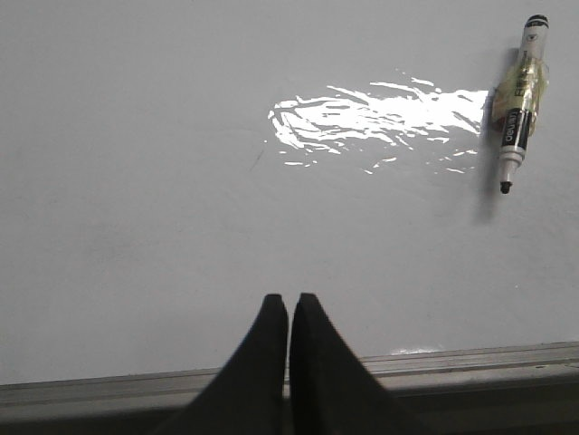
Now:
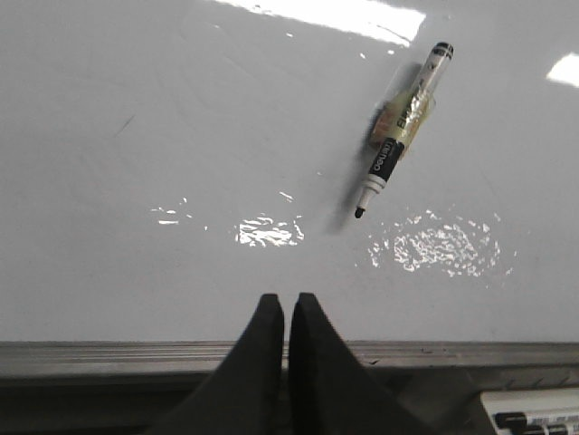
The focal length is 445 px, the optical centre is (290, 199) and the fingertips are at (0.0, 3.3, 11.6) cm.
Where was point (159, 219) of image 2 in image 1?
[303, 236]
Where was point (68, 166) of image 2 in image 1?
[216, 201]
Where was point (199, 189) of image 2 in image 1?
[332, 203]
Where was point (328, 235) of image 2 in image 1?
[478, 226]
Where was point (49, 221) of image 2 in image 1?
[207, 251]
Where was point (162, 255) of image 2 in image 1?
[312, 270]
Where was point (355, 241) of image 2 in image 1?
[511, 229]
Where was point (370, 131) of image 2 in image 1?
[488, 116]
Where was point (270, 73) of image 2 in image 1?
[372, 91]
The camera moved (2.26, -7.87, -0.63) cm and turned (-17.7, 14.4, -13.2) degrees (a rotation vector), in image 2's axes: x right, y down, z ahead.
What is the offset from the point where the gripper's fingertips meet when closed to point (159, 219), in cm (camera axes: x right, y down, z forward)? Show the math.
In image 1: (303, 236)
Lens distortion: small
With the camera's turn undone = (303, 236) rotated by (17.7, -14.4, 13.2) degrees = (196, 85)
Disparity in y = 85 - 219 = -134 px
Pixels from centre = 85 - 199 = -114 px
Depth = (focal length * move down - pixels from centre * move ahead) / disparity = (445 * (-7.87) - (-114) * (-0.63)) / (-134) = (-3502.15 - 71.82) / (-134) = -3573.97 / (-134) = 26.7 cm
Right of the camera = (x - centre x) * depth / focal length = (159 - 290) * 26.7 / 445 = -7.9 cm
Down from the camera = (y - centre y) * depth / focal length = (219 - 199) * 26.7 / 445 = 1.2 cm
Offset = (right, down, depth) - fingertips = (-7.9, 1.2, 26.7) - (0.0, 3.3, 11.6) = (-7.9, -2.1, 15.1) cm
Between the fingers? no
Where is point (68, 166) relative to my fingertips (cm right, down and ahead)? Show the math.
In image 1: (216, 201)
Lens distortion: small
With the camera's turn undone = (216, 201) rotated by (17.7, -14.4, 13.2) degrees = (105, 20)
Disparity in y = 20 - 166 = -146 px
Pixels from centre = 20 - 199 = -179 px
Depth = (focal length * move down - pixels from centre * move ahead) / disparity = (445 * (-7.87) - (-179) * (-0.63)) / (-146) = (-3502.15 - 112.77) / (-146) = -3614.92 / (-146) = 24.8 cm
Right of the camera = (x - centre x) * depth / focal length = (68 - 290) * 24.8 / 445 = -12.4 cm
Down from the camera = (y - centre y) * depth / focal length = (166 - 199) * 24.8 / 445 = -1.8 cm
Offset = (right, down, depth) - fingertips = (-12.4, -1.8, 24.8) - (0.0, 3.3, 11.6) = (-12.4, -5.1, 13.2) cm
Between the fingers? no
